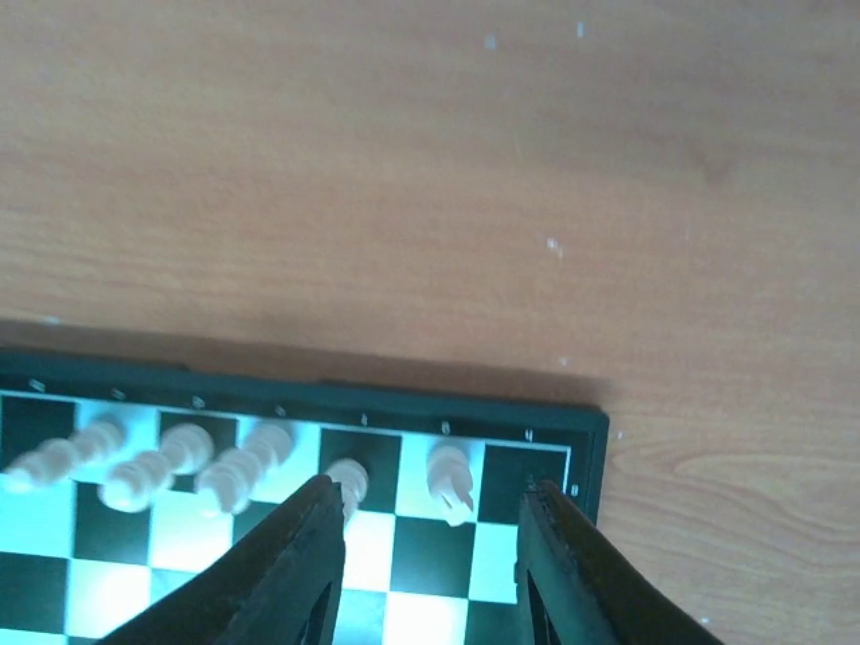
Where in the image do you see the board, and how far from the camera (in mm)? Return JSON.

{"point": [403, 390], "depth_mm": 214}

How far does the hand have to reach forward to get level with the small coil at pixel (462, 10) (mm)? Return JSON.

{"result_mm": null}

